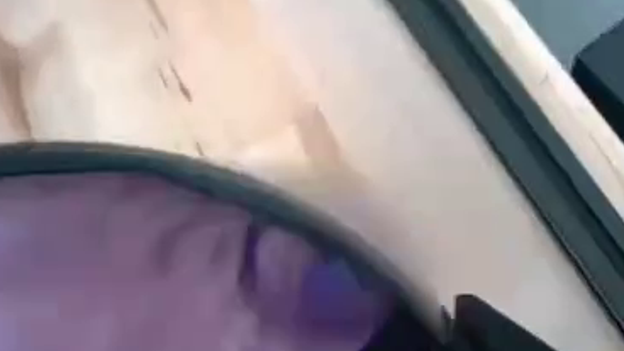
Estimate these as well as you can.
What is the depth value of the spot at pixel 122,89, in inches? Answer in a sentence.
The distance between the lens and the spot at pixel 122,89 is 11 in.
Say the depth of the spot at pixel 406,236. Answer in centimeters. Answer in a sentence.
The depth of the spot at pixel 406,236 is 22 cm.
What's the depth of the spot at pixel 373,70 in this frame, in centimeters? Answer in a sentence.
The estimated depth of the spot at pixel 373,70 from the camera is 25 cm.
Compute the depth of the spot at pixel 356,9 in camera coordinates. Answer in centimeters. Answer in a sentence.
Measured from the camera, the spot at pixel 356,9 is 26 cm away.
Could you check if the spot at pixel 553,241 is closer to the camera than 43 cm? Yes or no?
Yes
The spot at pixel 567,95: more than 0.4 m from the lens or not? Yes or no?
No
